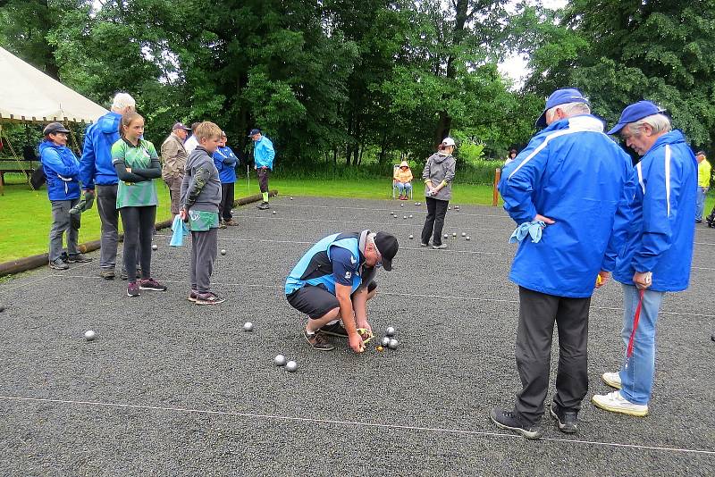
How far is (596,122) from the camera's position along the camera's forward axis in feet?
9.56

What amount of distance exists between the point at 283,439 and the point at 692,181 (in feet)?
10.0

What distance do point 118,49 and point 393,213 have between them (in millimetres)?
15181

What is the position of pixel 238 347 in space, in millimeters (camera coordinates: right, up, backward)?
(-1088, -998, -4461)

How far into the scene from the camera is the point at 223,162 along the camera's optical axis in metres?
9.89

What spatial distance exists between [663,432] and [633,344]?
0.60 meters

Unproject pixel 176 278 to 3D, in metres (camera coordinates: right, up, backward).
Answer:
(-2.46, -0.54, -6.66)

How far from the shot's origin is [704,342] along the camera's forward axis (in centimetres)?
489

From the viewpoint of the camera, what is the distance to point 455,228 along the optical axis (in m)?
11.7

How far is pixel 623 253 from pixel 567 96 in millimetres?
1148

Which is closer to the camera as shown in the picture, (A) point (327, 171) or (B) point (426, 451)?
(B) point (426, 451)

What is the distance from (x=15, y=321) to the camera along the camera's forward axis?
16.3 feet

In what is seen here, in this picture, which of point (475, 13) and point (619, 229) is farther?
point (475, 13)

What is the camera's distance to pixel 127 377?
383 centimetres

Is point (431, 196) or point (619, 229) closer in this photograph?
point (619, 229)

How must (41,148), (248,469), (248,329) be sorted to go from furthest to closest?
(41,148) > (248,329) > (248,469)

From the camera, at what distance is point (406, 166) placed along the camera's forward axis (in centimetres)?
1783

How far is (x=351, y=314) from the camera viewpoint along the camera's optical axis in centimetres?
405

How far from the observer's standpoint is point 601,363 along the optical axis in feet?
14.2

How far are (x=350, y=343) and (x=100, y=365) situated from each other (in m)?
2.07

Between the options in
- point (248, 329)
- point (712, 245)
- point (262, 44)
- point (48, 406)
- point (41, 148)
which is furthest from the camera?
point (262, 44)

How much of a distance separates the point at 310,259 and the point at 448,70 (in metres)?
25.6

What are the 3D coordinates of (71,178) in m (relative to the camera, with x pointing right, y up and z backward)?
(-3.99, 0.84, -6.82)
